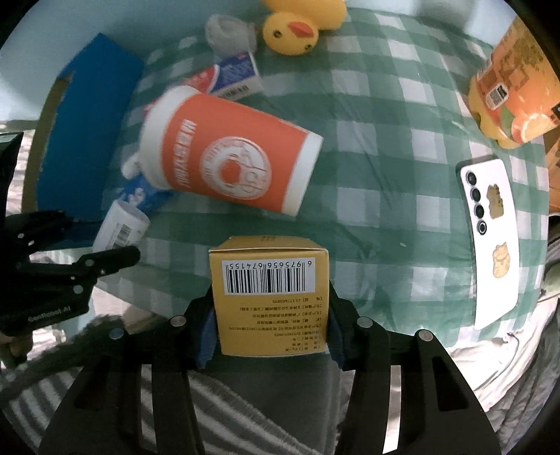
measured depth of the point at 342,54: 15 cm.
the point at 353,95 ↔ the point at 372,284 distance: 16 cm.
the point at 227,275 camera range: 9 cm.
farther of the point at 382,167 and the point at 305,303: The point at 382,167.
